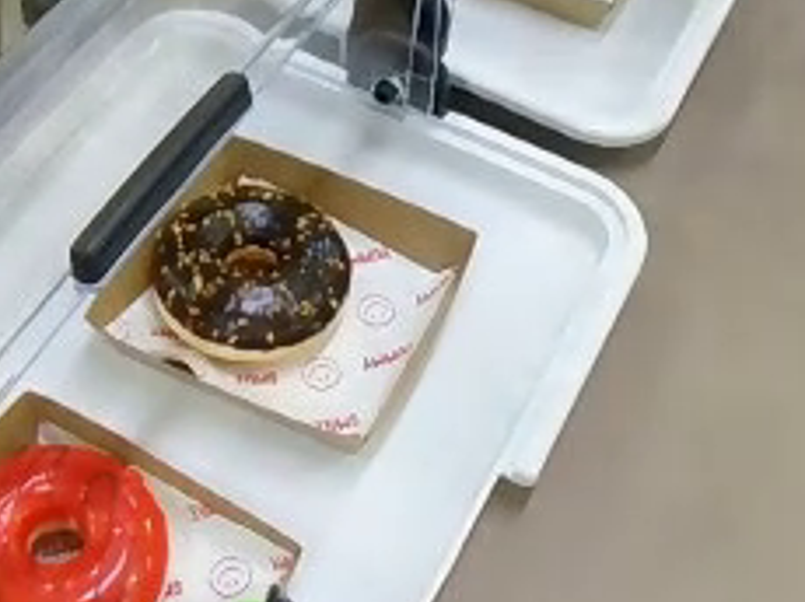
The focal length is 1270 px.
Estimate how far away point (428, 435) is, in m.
0.57
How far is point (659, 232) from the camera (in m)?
0.68
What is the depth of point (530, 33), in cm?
74.5
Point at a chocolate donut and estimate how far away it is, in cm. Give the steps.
Pixel: (253, 267)
Endpoints: (155, 271), (348, 271)
Apparent span = 348 - 155 = 193 px
Actual span ≈ 8.9 cm
Distance = focal length · actual span / apparent span = 1270 · 8.9 / 193 = 58.6 cm
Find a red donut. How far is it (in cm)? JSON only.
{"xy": [36, 593], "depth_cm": 45.6}
